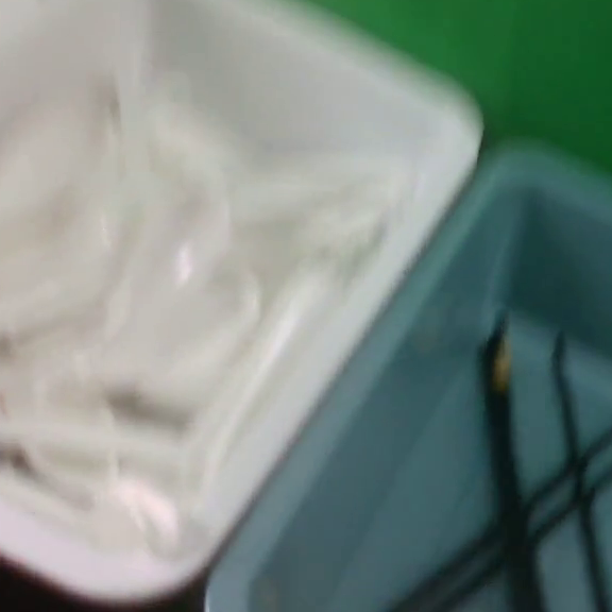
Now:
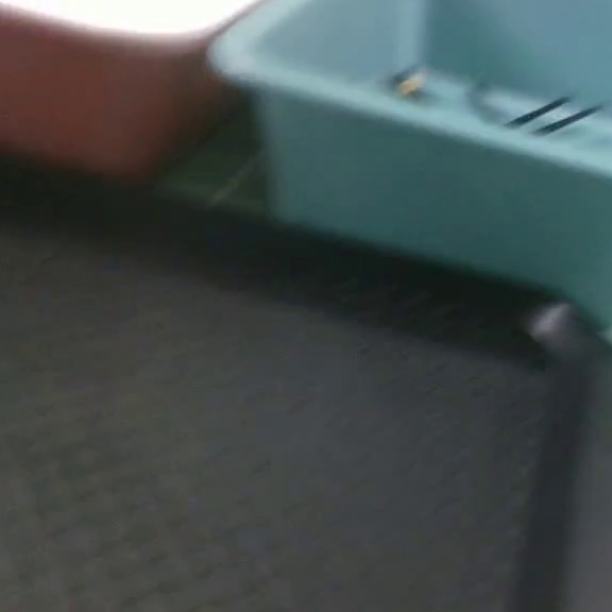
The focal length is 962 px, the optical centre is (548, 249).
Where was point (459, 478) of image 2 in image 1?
out of view
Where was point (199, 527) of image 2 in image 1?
out of view
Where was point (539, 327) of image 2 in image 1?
out of view
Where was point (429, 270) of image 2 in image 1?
out of view
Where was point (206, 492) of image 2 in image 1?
out of view
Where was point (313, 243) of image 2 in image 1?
out of view
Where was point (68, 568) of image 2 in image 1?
out of view
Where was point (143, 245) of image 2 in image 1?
out of view
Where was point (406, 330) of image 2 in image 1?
out of view
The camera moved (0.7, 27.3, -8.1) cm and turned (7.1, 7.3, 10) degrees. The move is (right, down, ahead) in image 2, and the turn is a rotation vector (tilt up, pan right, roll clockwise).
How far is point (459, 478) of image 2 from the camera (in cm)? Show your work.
Match in image 1: out of view, so can't triangulate
Depth ≈ 33.9 cm
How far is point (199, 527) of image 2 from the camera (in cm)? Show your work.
Match in image 1: out of view, so can't triangulate
Depth ≈ 29.7 cm
